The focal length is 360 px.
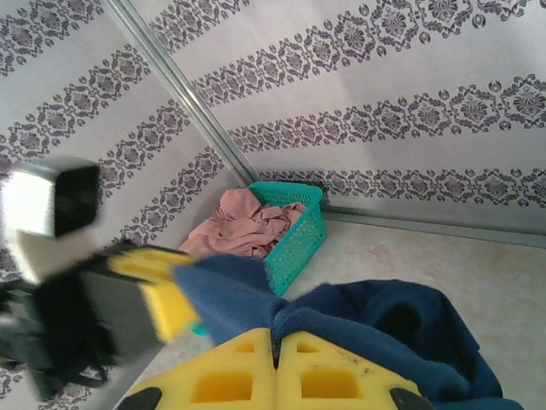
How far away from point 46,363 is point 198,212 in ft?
2.259

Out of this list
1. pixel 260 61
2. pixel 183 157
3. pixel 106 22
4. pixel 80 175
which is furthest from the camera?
pixel 183 157

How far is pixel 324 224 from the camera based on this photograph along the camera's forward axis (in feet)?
2.388

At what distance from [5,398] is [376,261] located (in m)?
0.719

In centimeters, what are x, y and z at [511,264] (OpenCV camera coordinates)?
(33.1, 8.3, 49.0)

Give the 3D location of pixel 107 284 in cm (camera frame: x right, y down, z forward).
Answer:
(-9.2, 4.4, 19.9)

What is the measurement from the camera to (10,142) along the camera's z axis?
631mm

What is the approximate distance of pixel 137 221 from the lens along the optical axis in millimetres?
783

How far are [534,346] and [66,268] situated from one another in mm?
482

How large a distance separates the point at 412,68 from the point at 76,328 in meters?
0.459

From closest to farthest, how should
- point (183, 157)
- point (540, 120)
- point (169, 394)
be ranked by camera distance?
1. point (169, 394)
2. point (540, 120)
3. point (183, 157)

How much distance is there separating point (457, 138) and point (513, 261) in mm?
188

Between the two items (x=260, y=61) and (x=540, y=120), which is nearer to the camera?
(x=540, y=120)

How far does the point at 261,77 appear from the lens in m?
0.649

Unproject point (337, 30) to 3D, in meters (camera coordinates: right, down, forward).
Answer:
(0.087, -0.235, 0.488)

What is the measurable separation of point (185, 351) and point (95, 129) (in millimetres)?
484

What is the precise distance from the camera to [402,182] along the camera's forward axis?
24.61 inches

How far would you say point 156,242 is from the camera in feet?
2.664

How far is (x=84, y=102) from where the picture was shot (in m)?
0.700

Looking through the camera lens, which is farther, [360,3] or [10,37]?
[10,37]

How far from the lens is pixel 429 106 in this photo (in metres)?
0.486

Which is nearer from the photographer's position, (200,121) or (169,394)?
(169,394)

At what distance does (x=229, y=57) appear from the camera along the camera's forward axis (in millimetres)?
662
